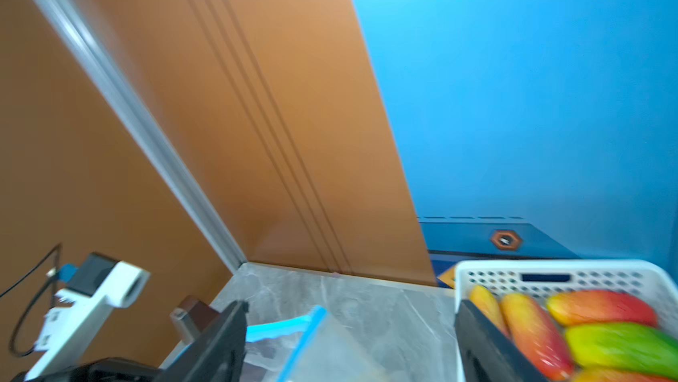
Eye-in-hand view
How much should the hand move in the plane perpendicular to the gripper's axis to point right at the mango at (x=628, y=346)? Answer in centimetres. 33.5 centimeters right / 24.6 centimeters down
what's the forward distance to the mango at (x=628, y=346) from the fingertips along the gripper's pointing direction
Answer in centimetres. 14.0 centimeters
